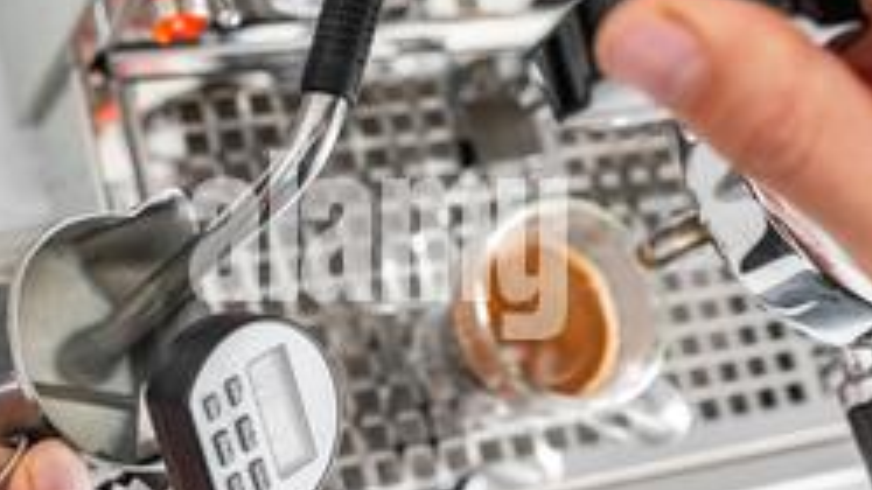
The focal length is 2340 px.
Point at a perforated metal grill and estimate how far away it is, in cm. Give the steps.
Position in the image: (411, 320)
Edges: (145, 117), (831, 418)
Size in the image = sqrt((831 - 145)^2 + (418 - 117)^2) = 749 px
Physical size ≈ 25.9 cm
Distance = focal length * physical size / size in the image = 2340 * 25.9 / 749 = 80.9 cm
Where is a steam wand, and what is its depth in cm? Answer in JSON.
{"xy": [316, 96], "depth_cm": 62.5}
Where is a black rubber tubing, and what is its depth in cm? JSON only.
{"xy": [344, 29], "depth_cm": 62.0}
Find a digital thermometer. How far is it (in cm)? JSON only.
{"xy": [246, 418], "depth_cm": 58.7}
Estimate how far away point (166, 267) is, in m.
0.637
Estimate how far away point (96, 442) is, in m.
0.616
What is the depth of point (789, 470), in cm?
83.6
